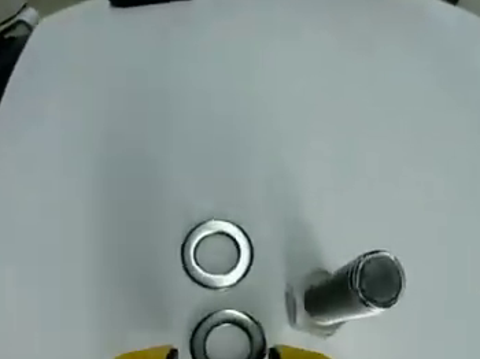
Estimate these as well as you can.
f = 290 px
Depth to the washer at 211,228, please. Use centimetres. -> Maybe 15.2cm.
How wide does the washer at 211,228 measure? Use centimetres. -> Approximately 3.6cm.
